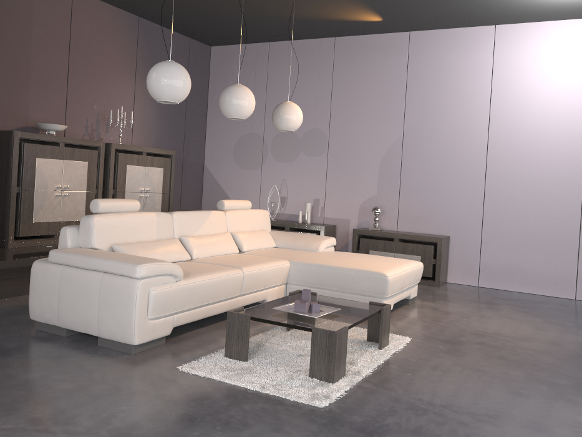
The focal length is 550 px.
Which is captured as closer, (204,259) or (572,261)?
(204,259)

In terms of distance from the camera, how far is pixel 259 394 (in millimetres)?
2762

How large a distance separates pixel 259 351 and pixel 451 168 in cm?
395

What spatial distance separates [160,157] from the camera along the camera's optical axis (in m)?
6.74

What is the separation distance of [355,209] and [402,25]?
2304 mm

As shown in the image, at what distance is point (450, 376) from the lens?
321 centimetres

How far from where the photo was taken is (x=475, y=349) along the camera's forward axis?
12.5ft

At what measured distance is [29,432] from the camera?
2234 mm

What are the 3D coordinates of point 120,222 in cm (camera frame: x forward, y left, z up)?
(393, 120, -3)

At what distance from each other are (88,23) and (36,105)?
1.18 meters

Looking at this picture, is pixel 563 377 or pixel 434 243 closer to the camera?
pixel 563 377

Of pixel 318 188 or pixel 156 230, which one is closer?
pixel 156 230

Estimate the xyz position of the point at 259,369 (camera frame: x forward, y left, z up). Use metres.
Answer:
(3.10, 0.17, -0.83)

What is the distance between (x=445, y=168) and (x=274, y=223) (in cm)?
223

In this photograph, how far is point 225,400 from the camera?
2670mm

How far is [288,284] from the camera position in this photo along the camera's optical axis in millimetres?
4802

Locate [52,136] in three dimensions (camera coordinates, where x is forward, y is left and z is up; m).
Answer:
(5.38, 2.32, 0.80)

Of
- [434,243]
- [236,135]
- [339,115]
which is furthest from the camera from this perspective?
[236,135]

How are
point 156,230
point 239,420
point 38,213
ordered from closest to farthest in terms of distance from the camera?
1. point 239,420
2. point 156,230
3. point 38,213

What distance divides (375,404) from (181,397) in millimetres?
935

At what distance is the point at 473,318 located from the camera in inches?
186

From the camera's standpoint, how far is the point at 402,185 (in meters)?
6.76

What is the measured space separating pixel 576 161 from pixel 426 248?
5.98 feet
